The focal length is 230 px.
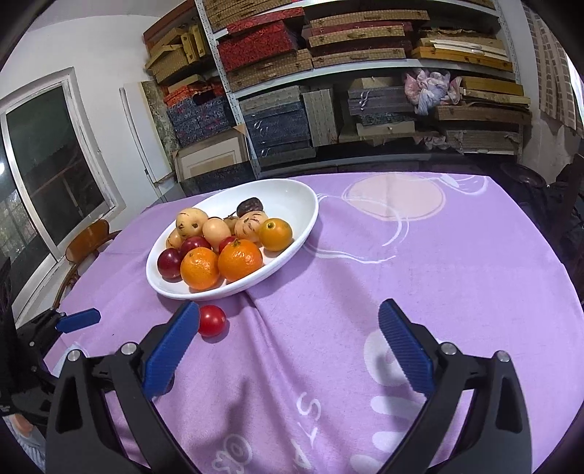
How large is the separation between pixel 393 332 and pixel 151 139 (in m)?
1.83

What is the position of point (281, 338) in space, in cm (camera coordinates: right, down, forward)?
(-0.6, 8.1, 17.3)

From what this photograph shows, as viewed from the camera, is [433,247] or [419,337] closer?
[419,337]

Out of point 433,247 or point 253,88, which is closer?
point 433,247

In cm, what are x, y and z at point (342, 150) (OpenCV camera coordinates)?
(33.6, -55.5, 128.1)

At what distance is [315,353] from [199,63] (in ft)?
6.08

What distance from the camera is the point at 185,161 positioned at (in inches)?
57.95

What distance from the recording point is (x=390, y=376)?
126mm

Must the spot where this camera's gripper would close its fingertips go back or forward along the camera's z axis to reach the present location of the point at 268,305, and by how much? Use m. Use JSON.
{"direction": "forward", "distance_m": 0.074}

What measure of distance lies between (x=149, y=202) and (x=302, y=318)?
162.4cm

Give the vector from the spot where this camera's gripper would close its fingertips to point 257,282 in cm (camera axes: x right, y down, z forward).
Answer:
(-3.1, 0.4, 8.4)

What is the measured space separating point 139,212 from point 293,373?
1.60 metres

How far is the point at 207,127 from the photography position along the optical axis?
1428mm

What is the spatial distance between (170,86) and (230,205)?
169.7 cm

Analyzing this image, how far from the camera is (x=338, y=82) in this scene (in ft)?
3.62

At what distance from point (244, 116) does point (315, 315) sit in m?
1.44

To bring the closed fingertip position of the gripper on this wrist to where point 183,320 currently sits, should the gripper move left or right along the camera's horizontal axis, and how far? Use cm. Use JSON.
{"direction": "left", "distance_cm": 4.9}

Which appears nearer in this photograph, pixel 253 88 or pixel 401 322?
pixel 401 322

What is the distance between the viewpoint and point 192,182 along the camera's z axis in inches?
29.09

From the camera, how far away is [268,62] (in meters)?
0.99

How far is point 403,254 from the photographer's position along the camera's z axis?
0.704 ft

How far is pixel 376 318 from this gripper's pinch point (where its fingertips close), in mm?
82

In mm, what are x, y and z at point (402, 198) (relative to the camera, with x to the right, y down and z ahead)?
(167, -61, 296)

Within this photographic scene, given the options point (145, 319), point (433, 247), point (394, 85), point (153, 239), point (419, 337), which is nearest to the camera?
point (419, 337)

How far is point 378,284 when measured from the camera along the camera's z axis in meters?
0.19

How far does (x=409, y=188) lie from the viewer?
0.31m

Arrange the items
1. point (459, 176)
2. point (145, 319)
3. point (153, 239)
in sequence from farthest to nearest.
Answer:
point (153, 239) → point (459, 176) → point (145, 319)
